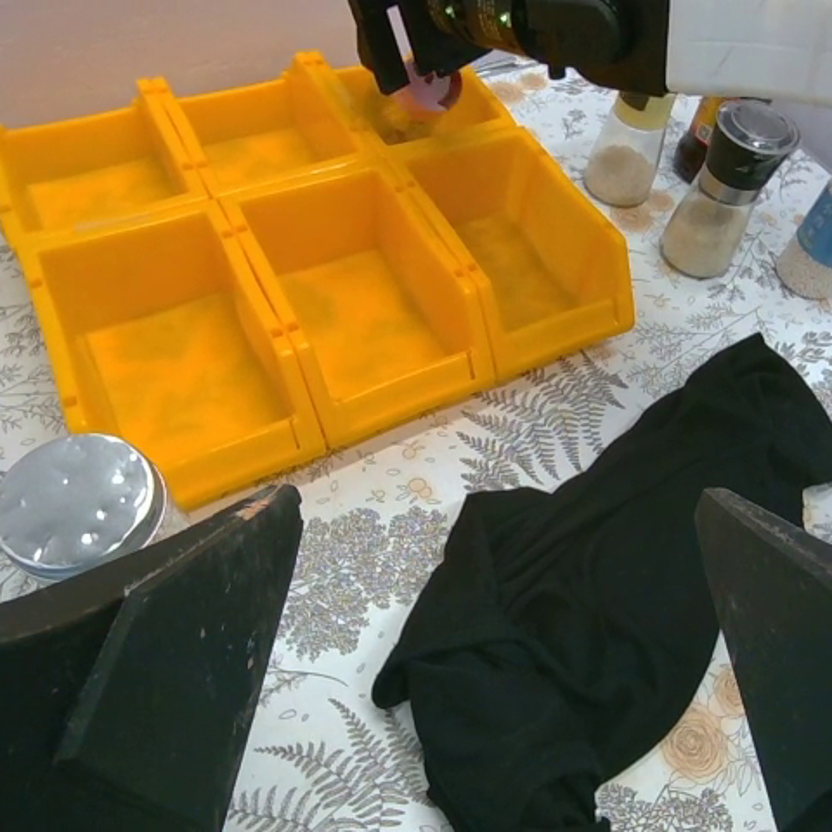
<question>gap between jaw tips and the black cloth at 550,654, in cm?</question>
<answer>24.2</answer>
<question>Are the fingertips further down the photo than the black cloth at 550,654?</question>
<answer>no</answer>
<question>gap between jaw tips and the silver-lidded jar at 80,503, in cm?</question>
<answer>18.9</answer>
